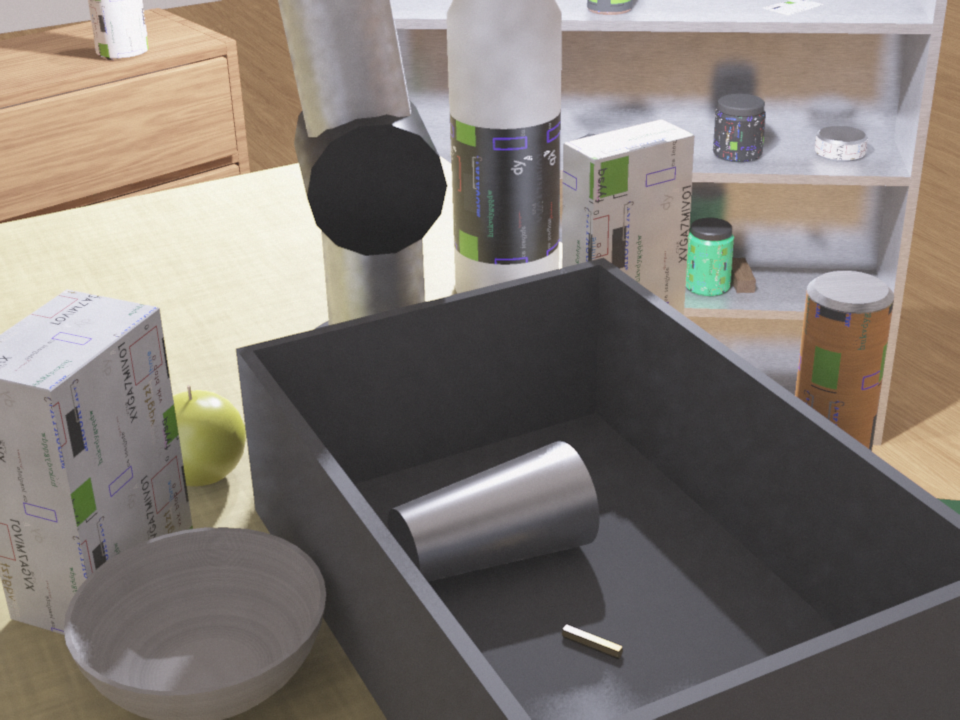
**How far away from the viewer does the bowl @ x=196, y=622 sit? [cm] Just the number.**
79.2

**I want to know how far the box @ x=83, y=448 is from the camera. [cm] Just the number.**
73.7

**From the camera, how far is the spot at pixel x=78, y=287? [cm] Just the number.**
118.4

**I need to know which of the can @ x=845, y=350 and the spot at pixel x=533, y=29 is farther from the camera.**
spot at pixel x=533, y=29

